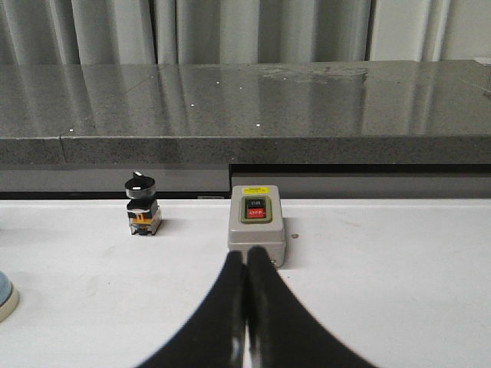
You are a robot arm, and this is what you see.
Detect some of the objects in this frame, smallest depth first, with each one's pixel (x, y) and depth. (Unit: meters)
gray box with red button: [255, 218], 0.392 m
small black orange device: [143, 211], 0.441 m

